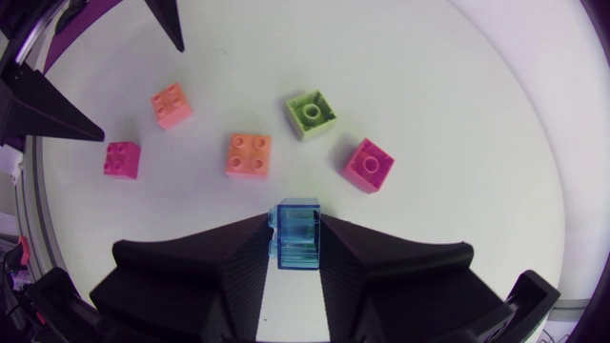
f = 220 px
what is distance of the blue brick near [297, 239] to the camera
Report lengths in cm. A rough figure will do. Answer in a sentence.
The blue brick near [297, 239] sits 10 centimetres from the camera.
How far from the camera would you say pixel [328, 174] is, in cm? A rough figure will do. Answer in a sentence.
The estimated depth of pixel [328, 174] from the camera is 18 centimetres.
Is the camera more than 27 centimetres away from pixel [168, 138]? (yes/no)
no
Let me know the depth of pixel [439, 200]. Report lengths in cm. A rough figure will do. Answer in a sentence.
The photo places pixel [439, 200] at a depth of 18 centimetres.
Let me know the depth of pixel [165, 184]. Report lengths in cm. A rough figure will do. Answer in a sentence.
Seen from the camera, pixel [165, 184] lies at a depth of 16 centimetres.
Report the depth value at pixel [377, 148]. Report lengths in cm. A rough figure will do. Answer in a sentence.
The camera depth at pixel [377, 148] is 16 centimetres.
